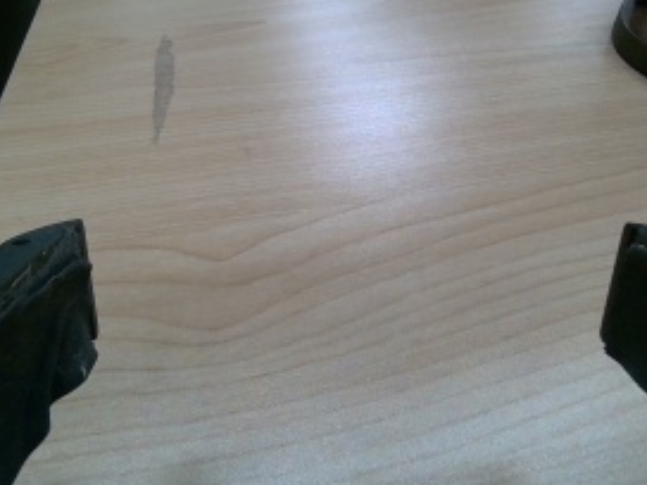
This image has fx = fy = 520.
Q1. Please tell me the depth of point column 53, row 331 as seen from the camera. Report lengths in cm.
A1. 8 centimetres.

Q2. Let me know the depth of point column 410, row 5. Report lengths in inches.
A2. 11 inches.

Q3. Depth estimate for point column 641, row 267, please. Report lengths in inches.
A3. 3 inches.

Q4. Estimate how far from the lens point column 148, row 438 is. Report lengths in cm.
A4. 12 centimetres.

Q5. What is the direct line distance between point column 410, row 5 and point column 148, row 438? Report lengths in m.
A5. 0.25 metres.

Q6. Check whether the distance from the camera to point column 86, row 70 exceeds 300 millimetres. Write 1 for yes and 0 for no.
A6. 0

